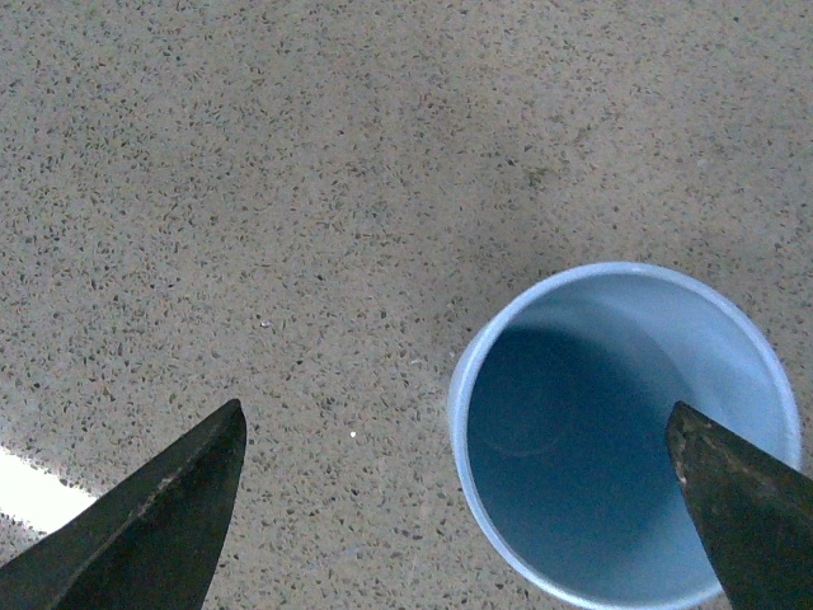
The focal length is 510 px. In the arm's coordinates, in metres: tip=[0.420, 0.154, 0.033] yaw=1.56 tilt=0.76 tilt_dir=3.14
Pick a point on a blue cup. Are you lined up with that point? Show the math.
Blue cup: pixel (712, 331)
Spot straight below the gripper: (446, 420)
Error right in the picture ≈ 0.067 m
Error up in the picture ≈ 0.024 m
Picture right, in the arm's axes = (cos(yaw), sin(yaw)) = (cos(1.56), sin(1.56)) = (0.011, 1.000)
Picture up, in the arm's axes = (-sin(yaw), cos(yaw)) = (-1.000, 0.011)
Move = error right × picture right + error up × picture up = 0.067 × (0.011, 1.000) + 0.024 × (-1.000, 0.011) = (-0.023, 0.067) m
Goal = tip + move = (0.420, 0.154) + (-0.023, 0.067) = (0.397, 0.221) m
Distance to move = √((-0.023)² + 0.067²) = 0.071 m
Lined up (within 0.02 m)? 0.071 ≥ 0.02, so no
